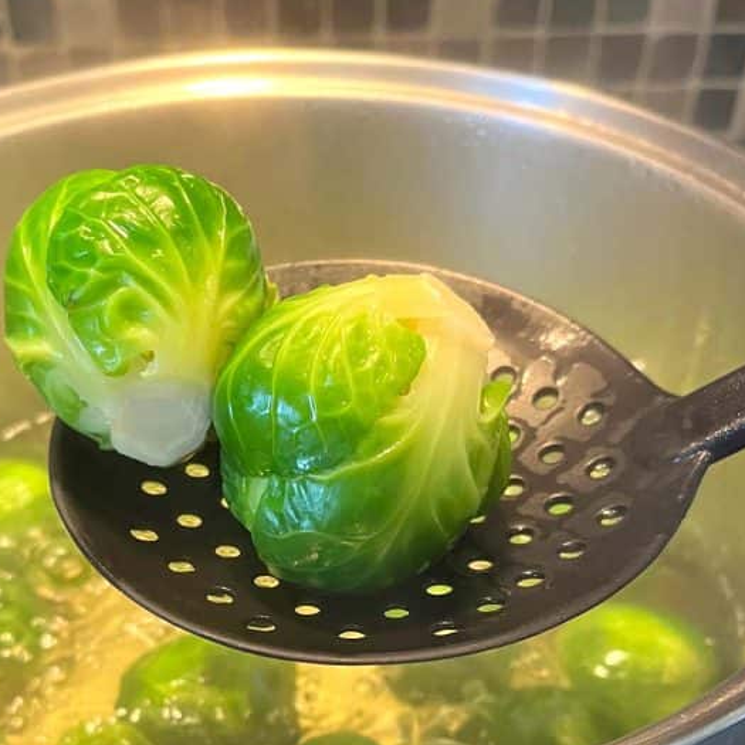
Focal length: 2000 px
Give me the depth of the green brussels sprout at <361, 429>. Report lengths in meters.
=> That's 0.257 meters.
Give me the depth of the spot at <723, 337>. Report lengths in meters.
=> That's 0.324 meters.
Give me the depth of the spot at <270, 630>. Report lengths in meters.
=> That's 0.260 meters.
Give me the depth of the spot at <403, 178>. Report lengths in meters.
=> That's 0.343 meters.
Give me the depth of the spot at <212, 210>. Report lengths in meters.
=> That's 0.276 meters.
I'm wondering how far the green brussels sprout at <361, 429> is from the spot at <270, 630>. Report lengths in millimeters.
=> That's roughly 28 millimeters.
